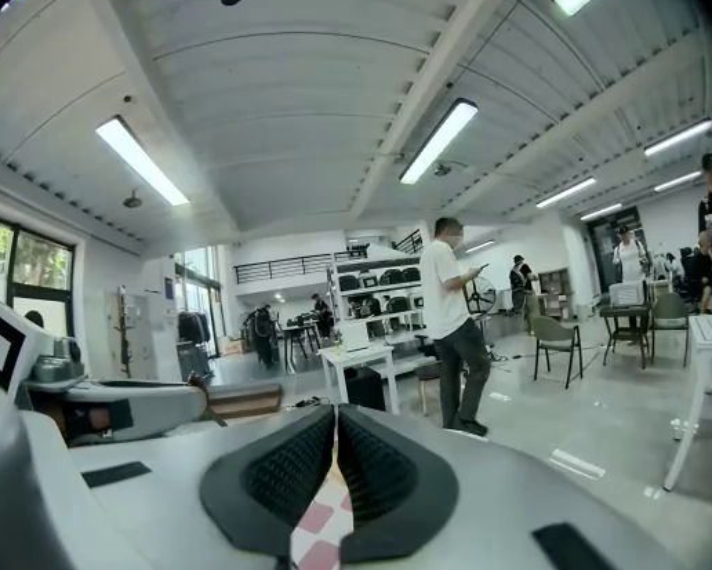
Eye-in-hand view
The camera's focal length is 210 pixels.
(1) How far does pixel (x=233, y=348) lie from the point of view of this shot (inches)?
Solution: approximately 196.0 in
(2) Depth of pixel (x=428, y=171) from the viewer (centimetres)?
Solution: approximately 267.7 cm
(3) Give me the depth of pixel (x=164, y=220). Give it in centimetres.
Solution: approximately 228.3 cm
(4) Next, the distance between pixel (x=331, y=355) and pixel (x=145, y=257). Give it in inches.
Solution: approximately 145.7 in
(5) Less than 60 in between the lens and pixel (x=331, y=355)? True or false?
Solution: false
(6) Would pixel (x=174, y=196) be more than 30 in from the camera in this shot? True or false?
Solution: true
